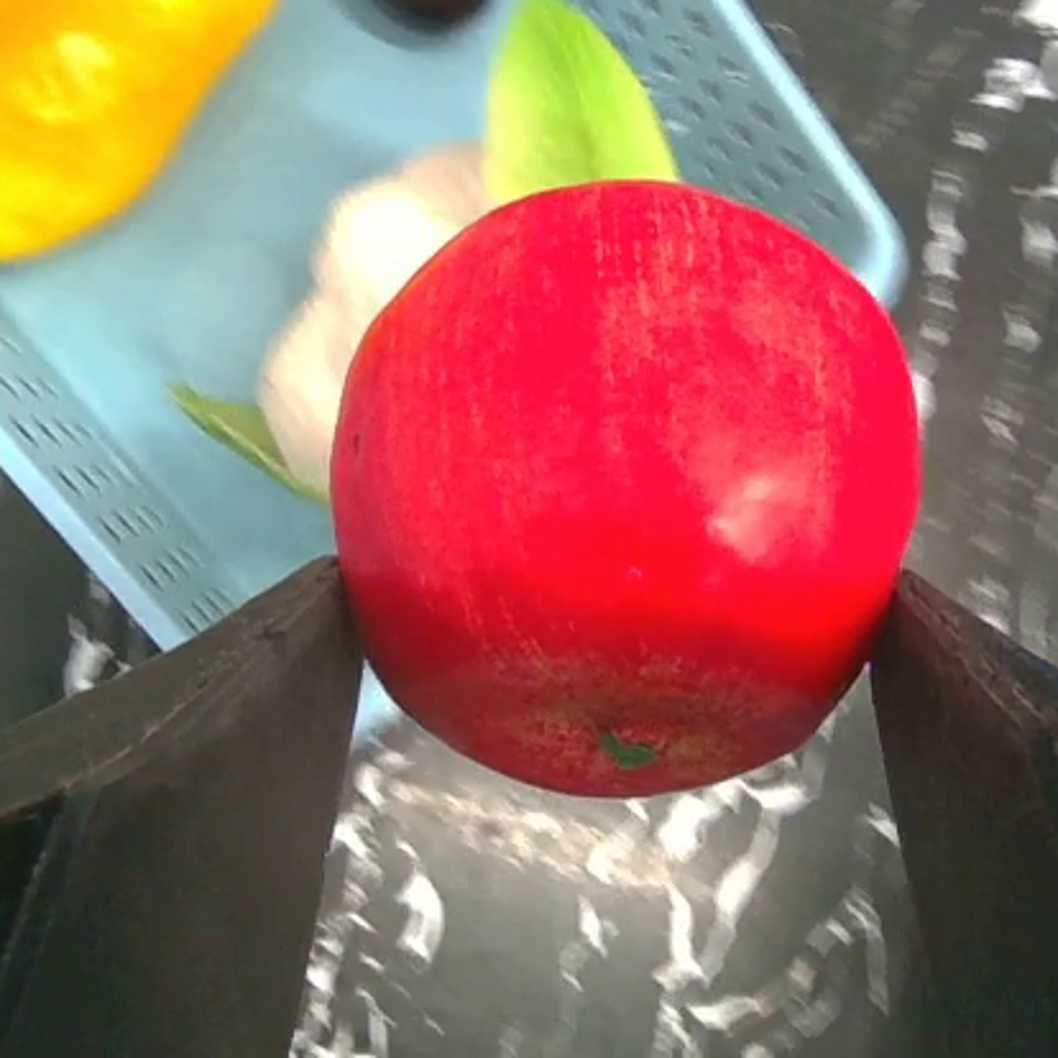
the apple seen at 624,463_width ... 7 cm
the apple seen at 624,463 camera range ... 11 cm
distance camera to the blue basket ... 32 cm
